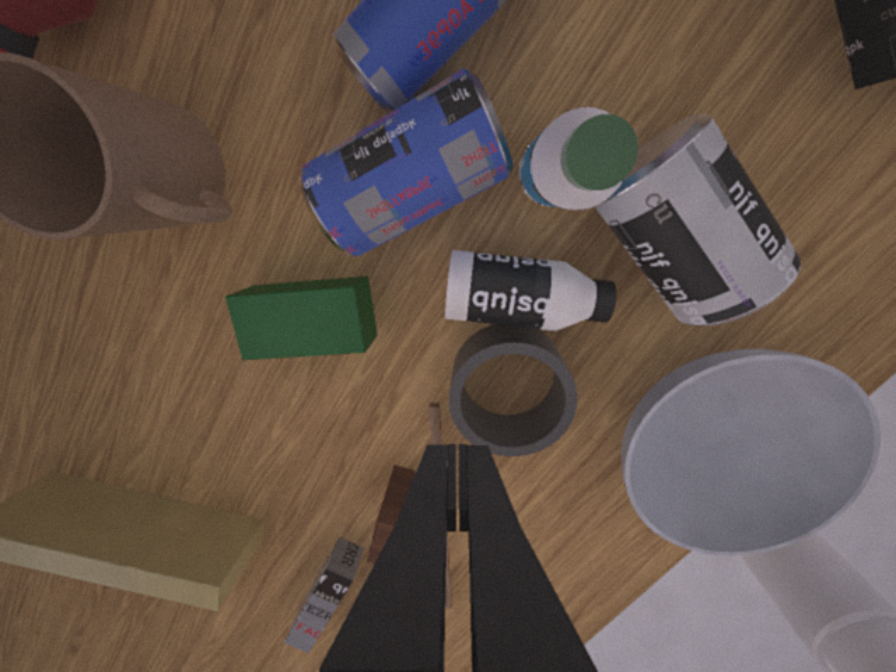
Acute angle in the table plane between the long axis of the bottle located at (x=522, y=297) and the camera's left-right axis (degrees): 5°
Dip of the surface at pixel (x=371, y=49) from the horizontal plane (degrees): 5°
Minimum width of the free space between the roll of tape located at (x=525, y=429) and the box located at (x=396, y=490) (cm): 8.1 cm
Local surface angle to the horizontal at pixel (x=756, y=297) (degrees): 7°
